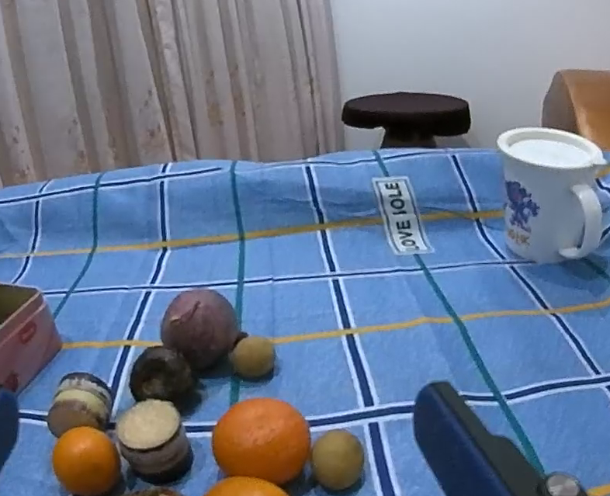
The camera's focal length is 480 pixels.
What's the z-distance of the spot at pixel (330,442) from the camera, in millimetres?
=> Depth: 206 mm.
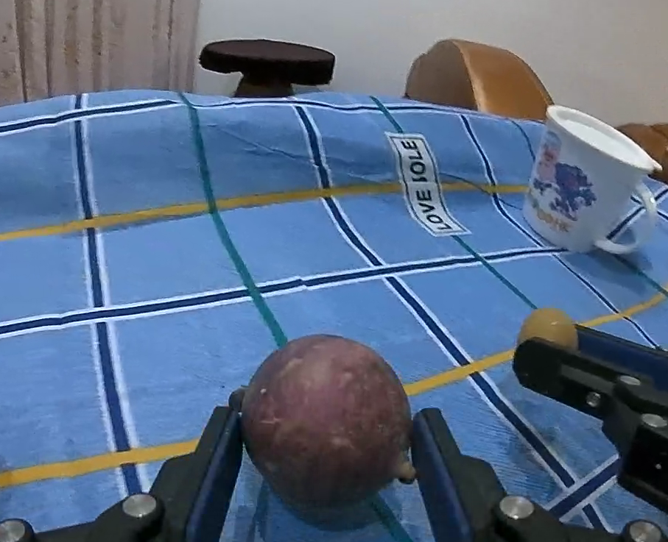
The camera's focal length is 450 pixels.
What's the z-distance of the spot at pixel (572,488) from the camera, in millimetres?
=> Depth: 152 mm.
